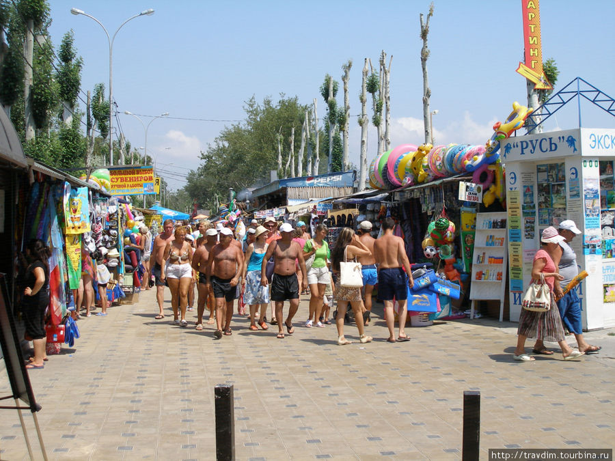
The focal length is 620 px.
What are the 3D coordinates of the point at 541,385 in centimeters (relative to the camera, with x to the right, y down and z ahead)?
(250, 166, 660)

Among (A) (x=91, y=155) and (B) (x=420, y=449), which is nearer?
(B) (x=420, y=449)

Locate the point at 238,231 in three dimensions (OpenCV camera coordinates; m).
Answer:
(-2.01, 0.04, 17.95)

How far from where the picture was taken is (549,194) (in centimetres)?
1011

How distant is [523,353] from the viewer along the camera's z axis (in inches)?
308

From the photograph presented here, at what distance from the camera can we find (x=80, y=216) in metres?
10.4

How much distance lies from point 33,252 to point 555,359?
674cm

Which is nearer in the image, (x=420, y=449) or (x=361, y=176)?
(x=420, y=449)

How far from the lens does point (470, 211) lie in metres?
11.5

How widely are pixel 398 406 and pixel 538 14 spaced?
10.6m

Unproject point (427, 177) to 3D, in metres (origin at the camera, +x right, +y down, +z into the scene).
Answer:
(2.53, -1.11, 13.05)

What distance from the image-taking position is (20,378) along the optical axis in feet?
13.9

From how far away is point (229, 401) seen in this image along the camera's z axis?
3.69 metres

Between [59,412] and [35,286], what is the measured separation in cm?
224

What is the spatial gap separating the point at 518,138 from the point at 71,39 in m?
29.4

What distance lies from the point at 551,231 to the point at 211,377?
14.9 feet

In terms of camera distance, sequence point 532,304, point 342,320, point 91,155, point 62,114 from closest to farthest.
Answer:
point 532,304
point 342,320
point 62,114
point 91,155

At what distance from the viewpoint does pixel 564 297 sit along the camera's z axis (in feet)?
25.6

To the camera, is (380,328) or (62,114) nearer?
(380,328)

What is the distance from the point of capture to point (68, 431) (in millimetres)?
5285

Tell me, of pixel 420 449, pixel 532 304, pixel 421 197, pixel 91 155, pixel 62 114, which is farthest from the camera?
pixel 91 155

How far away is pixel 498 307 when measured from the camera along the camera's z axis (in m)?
11.1

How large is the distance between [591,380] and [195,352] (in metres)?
5.19
